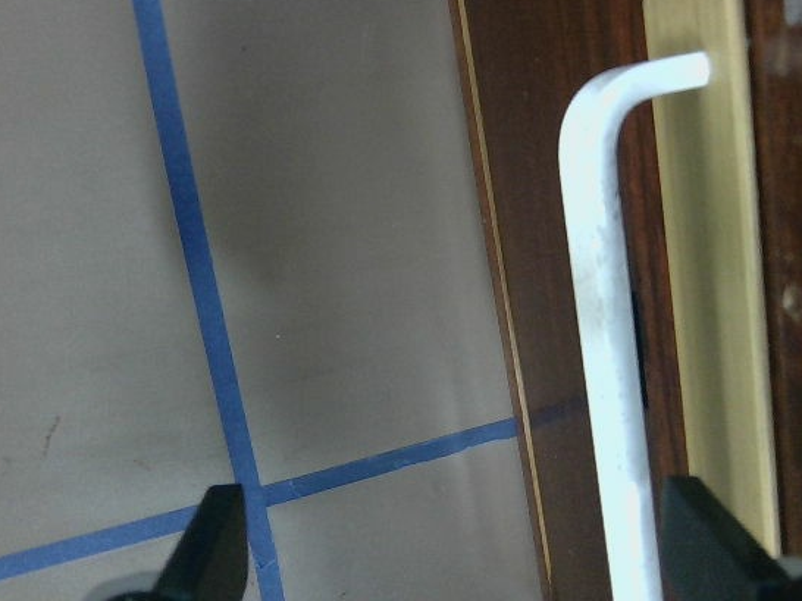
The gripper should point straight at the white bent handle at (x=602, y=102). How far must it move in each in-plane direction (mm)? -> Right by 30 mm, up by 90 mm
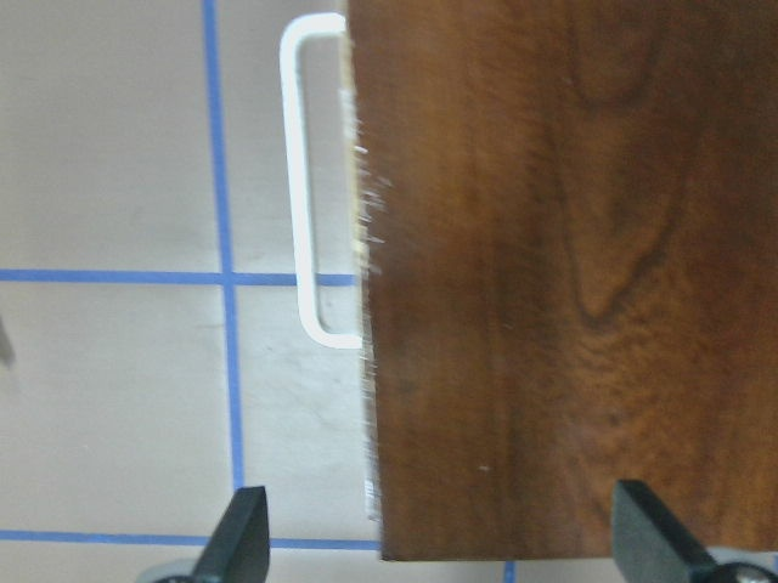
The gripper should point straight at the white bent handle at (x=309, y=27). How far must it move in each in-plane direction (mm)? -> Left by 76 mm, up by 225 mm
